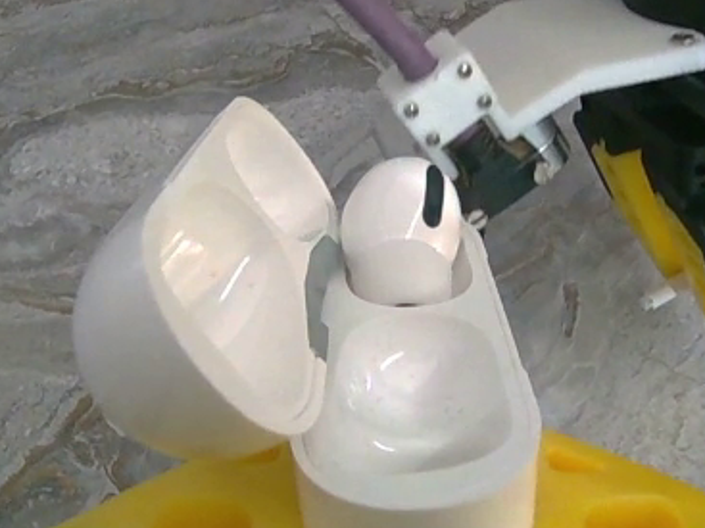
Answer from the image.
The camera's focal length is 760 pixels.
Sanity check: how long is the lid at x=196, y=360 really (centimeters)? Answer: Estimated 3.3 cm.
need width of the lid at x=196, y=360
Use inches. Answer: It measures about 0.8 in.
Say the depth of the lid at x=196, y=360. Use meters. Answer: Around 0.055 m.
